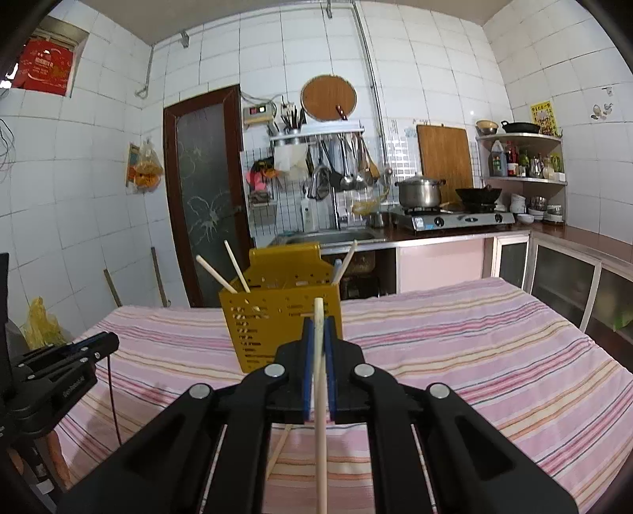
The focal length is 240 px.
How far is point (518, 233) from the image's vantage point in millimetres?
1042

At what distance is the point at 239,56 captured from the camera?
128.1 cm

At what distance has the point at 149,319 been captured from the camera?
476mm

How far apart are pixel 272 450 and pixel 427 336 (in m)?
0.28

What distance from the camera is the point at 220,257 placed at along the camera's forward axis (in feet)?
5.57

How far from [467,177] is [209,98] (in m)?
1.99

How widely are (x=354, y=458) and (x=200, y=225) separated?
1766 mm

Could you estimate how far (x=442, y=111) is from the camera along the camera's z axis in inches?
54.88

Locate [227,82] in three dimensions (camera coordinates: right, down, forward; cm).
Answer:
(-65.7, -128.9, 134.2)

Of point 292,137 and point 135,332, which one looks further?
point 292,137

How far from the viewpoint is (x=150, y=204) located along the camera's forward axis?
1.56 m

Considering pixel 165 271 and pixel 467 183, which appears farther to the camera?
pixel 165 271

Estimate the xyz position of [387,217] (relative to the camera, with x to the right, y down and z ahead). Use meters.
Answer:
(0.444, -0.270, 1.492)

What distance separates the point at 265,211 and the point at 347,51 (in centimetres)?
135.7

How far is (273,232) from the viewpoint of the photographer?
1619 millimetres

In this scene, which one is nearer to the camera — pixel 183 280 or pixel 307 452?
pixel 307 452

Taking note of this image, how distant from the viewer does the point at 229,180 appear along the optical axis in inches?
60.49
